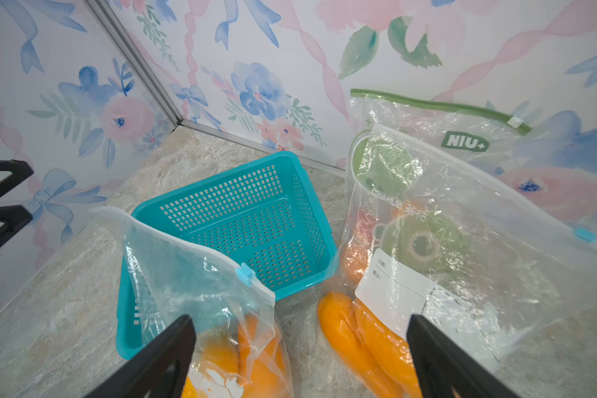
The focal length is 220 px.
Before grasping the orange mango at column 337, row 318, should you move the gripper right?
Yes

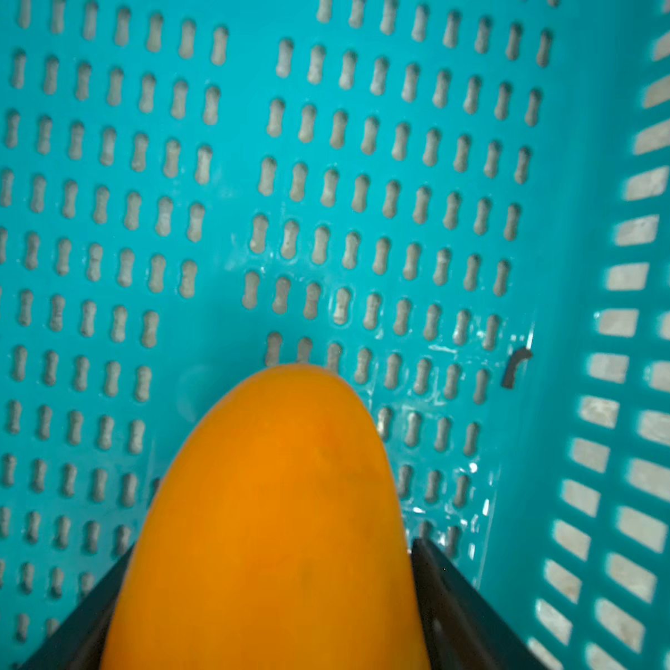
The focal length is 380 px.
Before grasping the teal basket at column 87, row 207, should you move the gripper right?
No

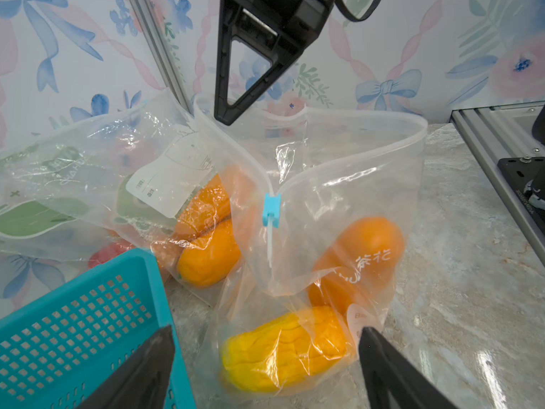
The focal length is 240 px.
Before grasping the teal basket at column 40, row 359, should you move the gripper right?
No

